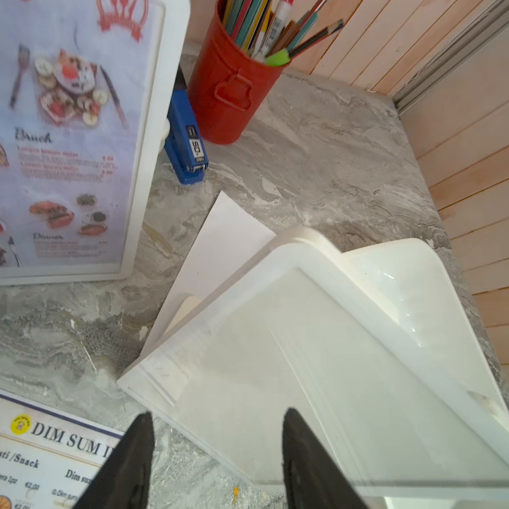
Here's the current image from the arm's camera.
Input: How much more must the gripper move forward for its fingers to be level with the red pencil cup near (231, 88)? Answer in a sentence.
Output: I'd say 28.8 cm.
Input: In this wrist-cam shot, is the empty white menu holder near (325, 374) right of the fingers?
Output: yes
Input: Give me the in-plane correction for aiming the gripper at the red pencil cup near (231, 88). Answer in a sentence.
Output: Jog 1.6 cm to the right and 10.4 cm up.
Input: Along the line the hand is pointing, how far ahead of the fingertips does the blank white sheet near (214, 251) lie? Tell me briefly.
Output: Approximately 23.3 cm.
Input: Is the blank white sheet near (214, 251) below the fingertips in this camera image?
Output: No.
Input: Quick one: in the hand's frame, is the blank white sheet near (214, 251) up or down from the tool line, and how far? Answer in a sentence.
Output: The up/down move of the end effector in its own frame that lines it up with the blank white sheet near (214, 251) is 5.1 cm down.
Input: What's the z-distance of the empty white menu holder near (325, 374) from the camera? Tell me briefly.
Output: 13.5 cm or so.
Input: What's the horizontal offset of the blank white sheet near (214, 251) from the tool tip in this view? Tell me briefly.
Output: Close to 0.3 cm to the left.
